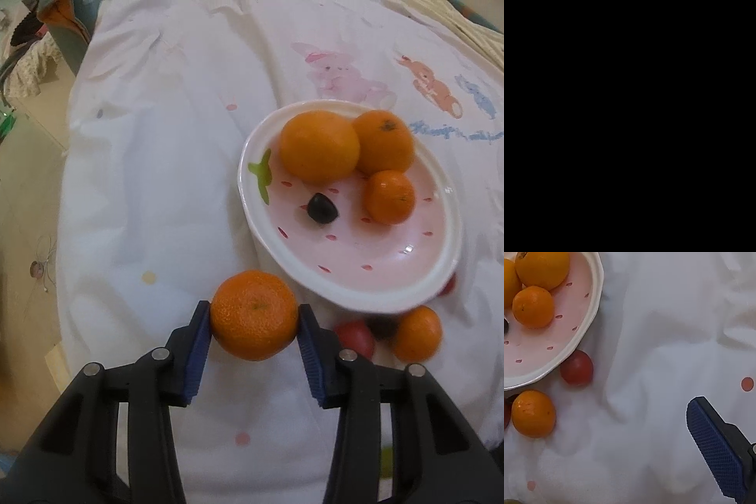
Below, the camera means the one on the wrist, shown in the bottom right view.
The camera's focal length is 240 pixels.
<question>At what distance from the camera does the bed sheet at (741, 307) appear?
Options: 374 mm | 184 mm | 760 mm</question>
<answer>184 mm</answer>
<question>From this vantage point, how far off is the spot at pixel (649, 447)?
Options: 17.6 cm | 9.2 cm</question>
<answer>17.6 cm</answer>
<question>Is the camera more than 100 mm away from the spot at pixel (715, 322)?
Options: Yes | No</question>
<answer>Yes</answer>
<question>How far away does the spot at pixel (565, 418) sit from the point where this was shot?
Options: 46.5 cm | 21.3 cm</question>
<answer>21.3 cm</answer>
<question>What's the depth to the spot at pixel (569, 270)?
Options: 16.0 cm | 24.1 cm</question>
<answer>24.1 cm</answer>
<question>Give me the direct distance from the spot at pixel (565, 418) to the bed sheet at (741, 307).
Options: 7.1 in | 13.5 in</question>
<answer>7.1 in</answer>
